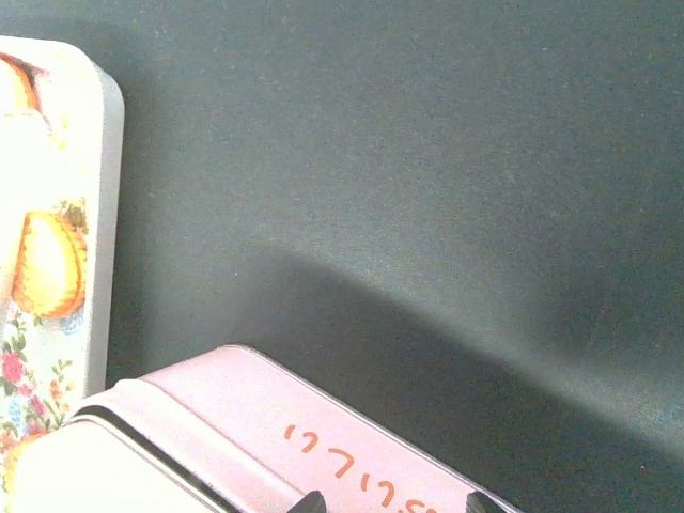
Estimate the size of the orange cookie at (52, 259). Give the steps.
True size ≈ 4.5 cm
Edge pixels: (45, 316), (58, 215)
Size in pixels = sqrt((58 - 45)^2 + (316 - 215)^2) = 102 px
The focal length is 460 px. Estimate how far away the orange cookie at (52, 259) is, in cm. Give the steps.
Depth = focal length * true size / size in pixels = 460 * 4.5 / 102 = 20.3 cm
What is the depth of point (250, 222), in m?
0.172
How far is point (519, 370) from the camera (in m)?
0.139
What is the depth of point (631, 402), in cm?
12.8
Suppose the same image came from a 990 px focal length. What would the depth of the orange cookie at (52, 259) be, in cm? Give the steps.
Depth = focal length * true size / size in pixels = 990 * 4.5 / 102 = 43.7 cm
